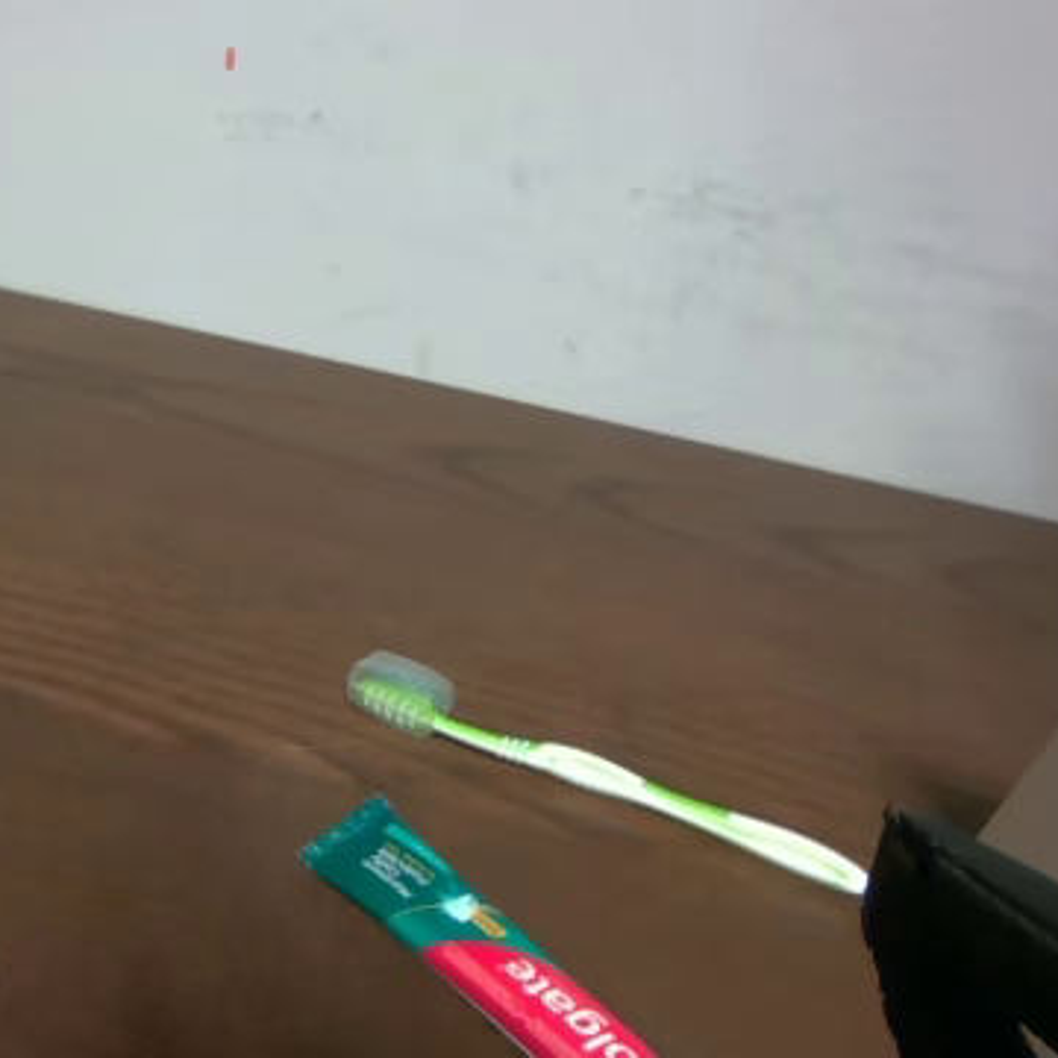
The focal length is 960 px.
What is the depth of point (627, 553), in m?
0.487
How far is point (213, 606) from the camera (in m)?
0.394
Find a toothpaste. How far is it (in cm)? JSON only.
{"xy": [371, 856], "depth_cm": 29.0}
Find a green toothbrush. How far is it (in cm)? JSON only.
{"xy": [398, 689], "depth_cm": 35.4}
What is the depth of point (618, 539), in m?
0.497
